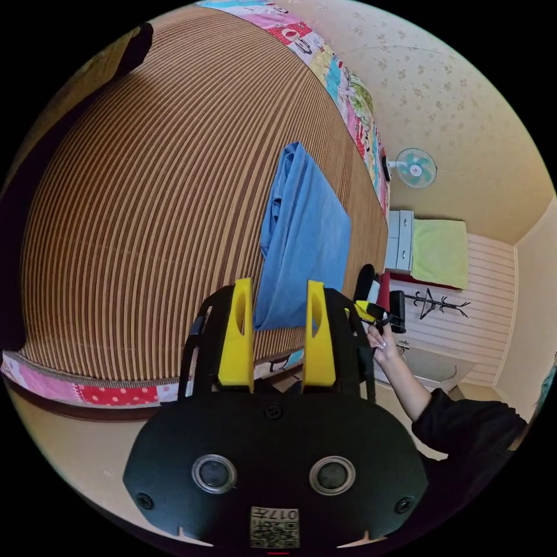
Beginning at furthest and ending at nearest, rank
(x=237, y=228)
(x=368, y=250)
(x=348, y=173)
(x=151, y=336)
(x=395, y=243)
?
(x=395, y=243) > (x=368, y=250) > (x=348, y=173) > (x=237, y=228) > (x=151, y=336)

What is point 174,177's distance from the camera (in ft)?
0.441

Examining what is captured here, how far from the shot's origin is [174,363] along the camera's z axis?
166mm

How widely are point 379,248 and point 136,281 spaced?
3.887 ft

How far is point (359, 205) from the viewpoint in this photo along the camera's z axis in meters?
0.570

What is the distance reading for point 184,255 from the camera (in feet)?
0.534

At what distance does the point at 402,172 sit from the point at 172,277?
166.9 cm

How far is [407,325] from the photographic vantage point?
2045 mm

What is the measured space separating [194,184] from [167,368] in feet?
0.731

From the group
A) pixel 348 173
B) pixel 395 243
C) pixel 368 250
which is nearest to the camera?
pixel 348 173

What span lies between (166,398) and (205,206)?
0.260 m

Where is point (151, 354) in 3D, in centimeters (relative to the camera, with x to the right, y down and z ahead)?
(-15.0, 8.1, 14.4)

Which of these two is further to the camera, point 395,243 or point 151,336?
point 395,243

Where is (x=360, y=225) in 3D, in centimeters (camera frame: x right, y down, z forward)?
(32.5, -23.7, 60.3)

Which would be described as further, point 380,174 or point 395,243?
point 395,243

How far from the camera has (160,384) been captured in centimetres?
15.1

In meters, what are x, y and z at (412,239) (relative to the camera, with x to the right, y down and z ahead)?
(1.812, -0.606, 1.781)

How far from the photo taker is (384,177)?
1020 mm

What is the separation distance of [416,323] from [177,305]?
2.898 m

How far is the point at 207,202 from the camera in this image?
171 mm

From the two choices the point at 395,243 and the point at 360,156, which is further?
the point at 395,243

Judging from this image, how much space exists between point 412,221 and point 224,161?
8.431ft

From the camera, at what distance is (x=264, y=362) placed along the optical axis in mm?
294
